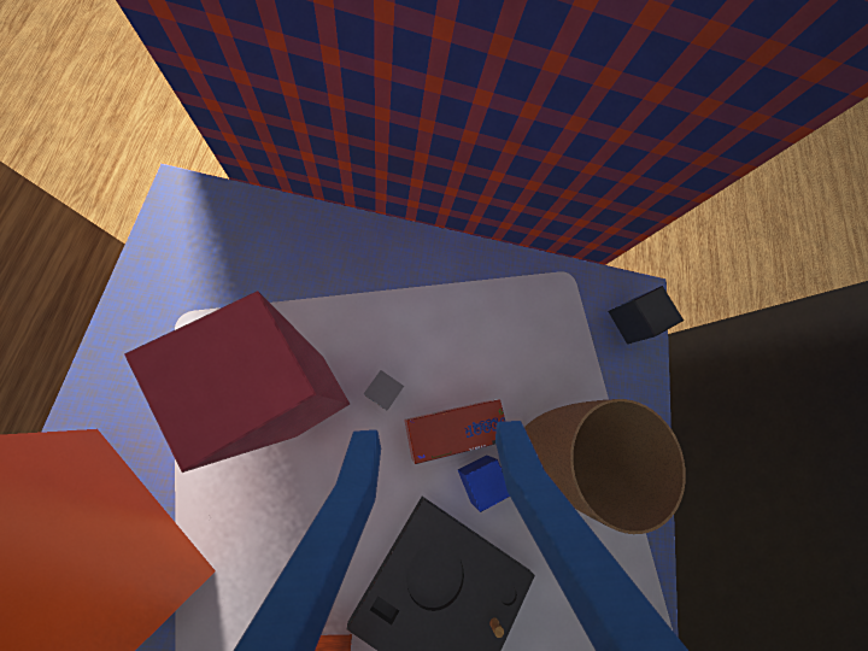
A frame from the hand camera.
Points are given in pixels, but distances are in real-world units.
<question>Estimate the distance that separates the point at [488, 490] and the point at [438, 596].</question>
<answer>Roughly 100 mm.</answer>
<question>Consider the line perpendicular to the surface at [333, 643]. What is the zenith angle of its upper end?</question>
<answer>Roughly 90°.</answer>
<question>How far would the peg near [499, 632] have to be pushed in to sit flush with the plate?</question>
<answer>Roughly 12 mm.</answer>
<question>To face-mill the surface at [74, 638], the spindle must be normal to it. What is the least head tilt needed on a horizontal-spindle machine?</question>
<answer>Roughly 0°.</answer>
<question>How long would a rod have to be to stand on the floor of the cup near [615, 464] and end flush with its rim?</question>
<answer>Roughly 116 mm.</answer>
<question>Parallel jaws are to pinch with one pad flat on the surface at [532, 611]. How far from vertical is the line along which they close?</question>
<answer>Roughly 0°.</answer>
